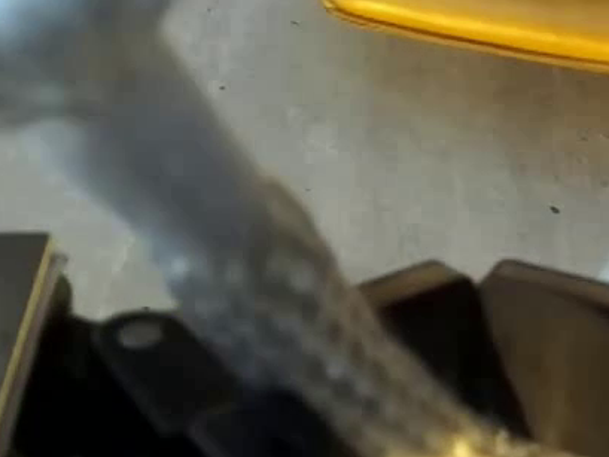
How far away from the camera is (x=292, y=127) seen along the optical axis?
718mm

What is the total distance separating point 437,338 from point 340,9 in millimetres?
456

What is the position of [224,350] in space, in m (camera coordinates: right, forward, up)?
(-0.009, 0.123, -0.013)

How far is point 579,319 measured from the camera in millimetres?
135

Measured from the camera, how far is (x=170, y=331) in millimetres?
120

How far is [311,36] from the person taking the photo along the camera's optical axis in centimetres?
76.5

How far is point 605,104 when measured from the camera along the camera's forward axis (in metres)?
0.770

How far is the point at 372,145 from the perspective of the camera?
72.2 centimetres

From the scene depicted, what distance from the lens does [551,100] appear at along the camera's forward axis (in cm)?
76.5

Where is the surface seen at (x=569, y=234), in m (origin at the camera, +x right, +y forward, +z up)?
(0.169, 0.712, -0.003)

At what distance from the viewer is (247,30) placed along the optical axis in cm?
75.8

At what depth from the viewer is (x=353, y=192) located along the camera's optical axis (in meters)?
0.698

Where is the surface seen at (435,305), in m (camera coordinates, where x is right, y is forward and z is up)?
(0.016, 0.138, -0.009)
